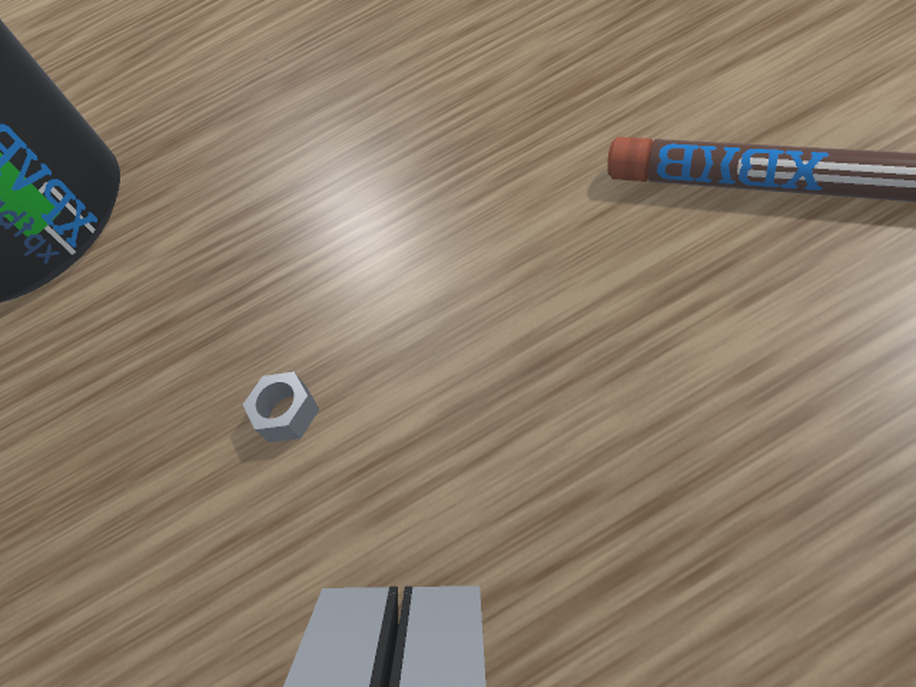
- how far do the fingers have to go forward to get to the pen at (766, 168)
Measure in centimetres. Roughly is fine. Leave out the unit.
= 5
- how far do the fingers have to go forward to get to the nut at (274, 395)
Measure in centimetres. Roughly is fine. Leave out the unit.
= 5
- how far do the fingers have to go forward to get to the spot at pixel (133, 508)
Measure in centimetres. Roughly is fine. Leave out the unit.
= 4
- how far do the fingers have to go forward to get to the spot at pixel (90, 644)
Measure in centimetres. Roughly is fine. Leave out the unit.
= 2
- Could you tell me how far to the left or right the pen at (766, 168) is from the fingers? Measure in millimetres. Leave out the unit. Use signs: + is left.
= -74
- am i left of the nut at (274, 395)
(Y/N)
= N.
